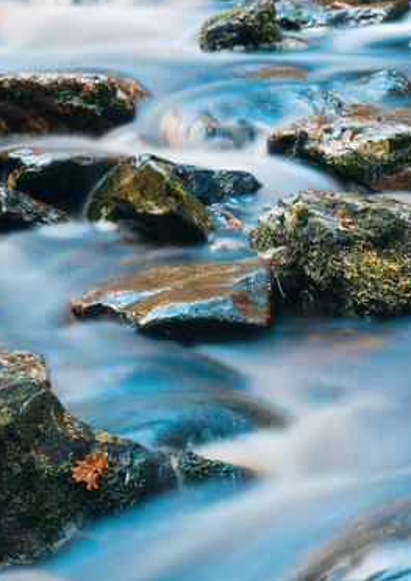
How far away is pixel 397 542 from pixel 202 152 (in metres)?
6.27

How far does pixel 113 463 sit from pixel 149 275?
8.86 feet

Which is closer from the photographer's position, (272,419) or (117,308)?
(272,419)

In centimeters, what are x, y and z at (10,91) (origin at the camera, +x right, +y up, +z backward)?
(-216, 219, -916)

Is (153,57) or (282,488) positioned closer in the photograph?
(282,488)

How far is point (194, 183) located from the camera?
7883 mm

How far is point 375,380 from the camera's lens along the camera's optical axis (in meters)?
5.16

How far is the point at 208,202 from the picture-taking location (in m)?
7.87

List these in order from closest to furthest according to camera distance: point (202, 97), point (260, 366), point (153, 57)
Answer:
point (260, 366), point (202, 97), point (153, 57)

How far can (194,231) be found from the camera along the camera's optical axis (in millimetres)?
6945

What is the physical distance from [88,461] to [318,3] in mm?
11209

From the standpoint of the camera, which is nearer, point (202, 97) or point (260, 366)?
point (260, 366)

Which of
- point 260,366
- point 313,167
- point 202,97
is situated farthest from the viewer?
point 202,97

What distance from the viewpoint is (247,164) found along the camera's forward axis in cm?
869

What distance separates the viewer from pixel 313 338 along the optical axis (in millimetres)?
5620

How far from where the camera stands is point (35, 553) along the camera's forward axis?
332 cm

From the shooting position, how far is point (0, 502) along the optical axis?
3.27 meters

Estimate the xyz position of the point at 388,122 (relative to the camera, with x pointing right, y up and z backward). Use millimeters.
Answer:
(1736, 1589, -8074)

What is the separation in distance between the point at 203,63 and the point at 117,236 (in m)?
5.05

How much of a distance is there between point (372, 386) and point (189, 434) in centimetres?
137

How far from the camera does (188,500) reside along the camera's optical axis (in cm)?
378

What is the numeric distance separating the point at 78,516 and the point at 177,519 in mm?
469

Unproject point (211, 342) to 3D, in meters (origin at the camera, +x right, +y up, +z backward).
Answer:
(0.04, -0.35, -5.50)
